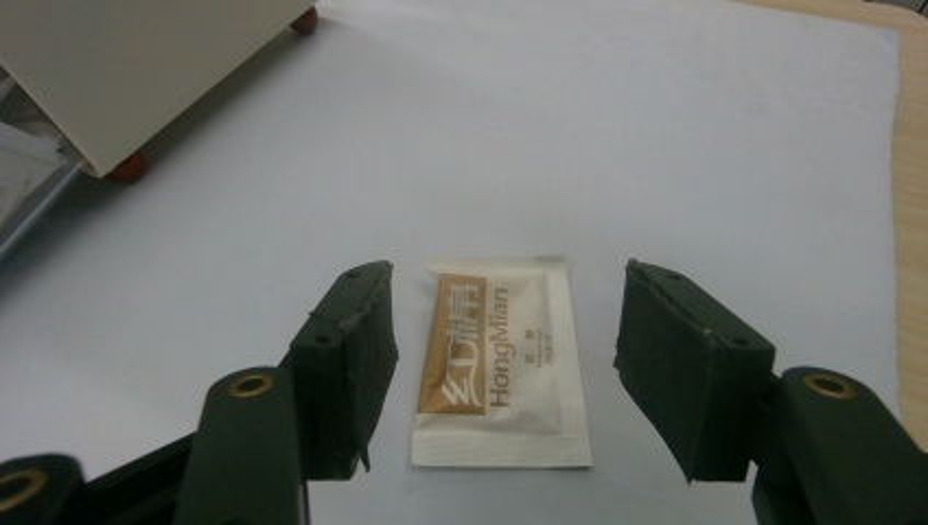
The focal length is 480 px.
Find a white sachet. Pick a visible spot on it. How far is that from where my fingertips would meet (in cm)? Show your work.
Where the fingertips would meet: pixel (500, 290), depth ~ 11.2 cm
White sachet: pixel (500, 418), depth ~ 13.9 cm
Ahead = object depth - fingertip depth = 13.9 - 11.2 = 2.7 cm
Right of the fingertips ~ 0.2 cm
Down from the fingertips ~ 3.9 cm
Distance = sqrt(ahead**2 + right**2 + down**2) = sqrt(2.7**2 + 0.2**2 + 3.9**2) = 4.7 cm
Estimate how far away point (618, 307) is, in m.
0.16
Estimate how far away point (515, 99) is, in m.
0.22
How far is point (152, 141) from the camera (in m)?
0.21
